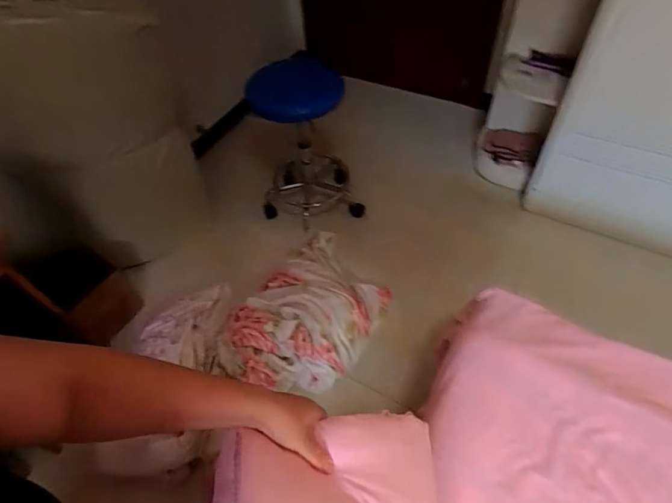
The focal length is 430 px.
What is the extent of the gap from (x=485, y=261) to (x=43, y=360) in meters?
1.937

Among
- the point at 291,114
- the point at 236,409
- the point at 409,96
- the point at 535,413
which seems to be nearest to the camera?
the point at 236,409

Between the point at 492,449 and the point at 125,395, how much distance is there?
0.677 metres

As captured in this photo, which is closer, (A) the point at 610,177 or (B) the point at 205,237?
(A) the point at 610,177

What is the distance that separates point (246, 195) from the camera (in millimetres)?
1824

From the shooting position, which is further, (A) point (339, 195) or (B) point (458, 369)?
(A) point (339, 195)

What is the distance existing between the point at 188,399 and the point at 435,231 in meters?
1.865

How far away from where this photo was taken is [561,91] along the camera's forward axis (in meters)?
1.466

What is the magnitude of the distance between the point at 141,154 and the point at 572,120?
60.26 inches

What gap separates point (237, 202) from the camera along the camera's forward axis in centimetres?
183.7

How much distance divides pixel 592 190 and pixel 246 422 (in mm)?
1653

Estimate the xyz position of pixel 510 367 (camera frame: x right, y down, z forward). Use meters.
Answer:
(0.369, 0.245, 0.898)

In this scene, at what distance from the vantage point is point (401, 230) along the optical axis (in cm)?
219.5

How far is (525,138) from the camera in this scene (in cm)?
175.3

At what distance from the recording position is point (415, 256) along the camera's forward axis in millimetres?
2174

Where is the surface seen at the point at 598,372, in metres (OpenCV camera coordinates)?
(0.543, 0.251, 0.880)

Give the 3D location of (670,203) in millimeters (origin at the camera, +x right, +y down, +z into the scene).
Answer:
(1180, -169, 1501)

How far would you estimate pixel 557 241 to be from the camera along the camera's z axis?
1.847 meters

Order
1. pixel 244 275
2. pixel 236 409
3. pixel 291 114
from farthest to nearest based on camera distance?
pixel 244 275, pixel 291 114, pixel 236 409

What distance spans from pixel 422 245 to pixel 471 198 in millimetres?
333

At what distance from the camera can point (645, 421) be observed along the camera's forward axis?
0.817 meters

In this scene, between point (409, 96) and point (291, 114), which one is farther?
point (409, 96)

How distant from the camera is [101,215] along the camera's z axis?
153.1 centimetres
